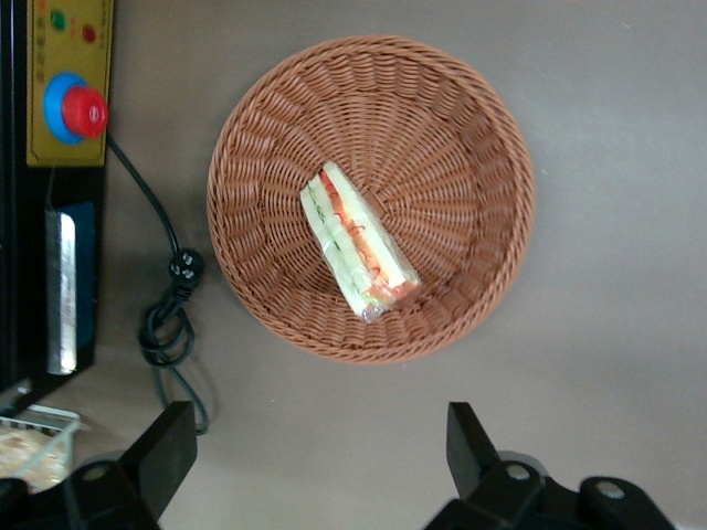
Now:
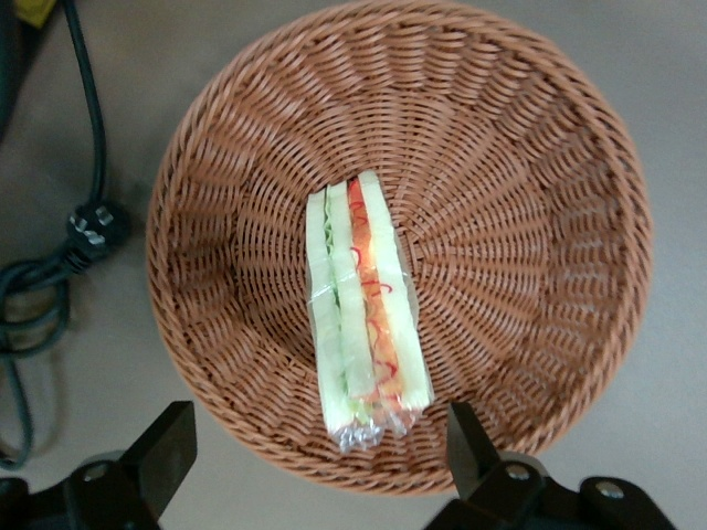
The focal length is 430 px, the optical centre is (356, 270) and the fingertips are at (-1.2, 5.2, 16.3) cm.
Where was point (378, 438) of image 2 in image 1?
[383, 309]
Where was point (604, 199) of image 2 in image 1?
[501, 156]
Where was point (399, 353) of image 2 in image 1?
[378, 260]
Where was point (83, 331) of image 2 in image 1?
[204, 336]
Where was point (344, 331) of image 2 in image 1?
[347, 262]
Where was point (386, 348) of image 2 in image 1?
[370, 260]
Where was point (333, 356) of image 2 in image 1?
[344, 276]
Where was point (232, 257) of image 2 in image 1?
[272, 251]
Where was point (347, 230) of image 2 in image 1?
[329, 204]
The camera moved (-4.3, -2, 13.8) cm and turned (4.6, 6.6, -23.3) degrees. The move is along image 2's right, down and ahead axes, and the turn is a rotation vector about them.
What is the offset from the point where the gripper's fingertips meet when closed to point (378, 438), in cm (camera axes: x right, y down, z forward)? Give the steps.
Same point in image 1: (383, 309)
Lens distortion: small
With the camera's turn undone = (383, 309) rotated by (-4.6, -6.6, 23.3) degrees = (310, 341)
Shift in y = 341 - 438 = -97 px
Pixels from centre = 341 - 270 = 71 px
Depth = (focal length · move down - pixels from centre · move ahead) / shift = (430 · (-2) - 71 · 13.8) / (-97) = (-860 - 979.8) / (-97) = -1839.8 / (-97) = 19.0 cm
Right of the camera = (x - centre x) · depth / focal length = (378 - 356) · 19.0 / 430 = 1.0 cm
Down from the camera = (y - centre y) · depth / focal length = (438 - 270) · 19.0 / 430 = 7.4 cm
From the fingertips = (right, down, depth) - fingertips = (1.0, 7.4, 19.0) - (-1.2, 5.2, 16.3) = (2.2, 2.2, 2.7) cm
Between the fingers? no
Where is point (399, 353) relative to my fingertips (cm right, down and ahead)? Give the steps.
Same point in image 1: (378, 260)
Lens distortion: small
With the camera's turn undone = (378, 260) rotated by (-4.6, -6.6, 23.3) degrees = (325, 293)
Shift in x = 325 - 399 = -74 px
Pixels from centre = 325 - 356 = -31 px
Depth = (focal length · move right - pixels from centre · move ahead) / shift = (430 · (-4.3) - (-31) · 13.8) / (-74) = (-1849 - (-427.8)) / (-74) = -1421.2 / (-74) = 19.2 cm
Right of the camera = (x - centre x) · depth / focal length = (399 - 356) · 19.2 / 430 = 1.9 cm
Down from the camera = (y - centre y) · depth / focal length = (353 - 270) · 19.2 / 430 = 3.7 cm
From the fingertips = (right, down, depth) - fingertips = (1.9, 3.7, 19.2) - (-1.2, 5.2, 16.3) = (3.1, -1.5, 2.9) cm
Between the fingers? no
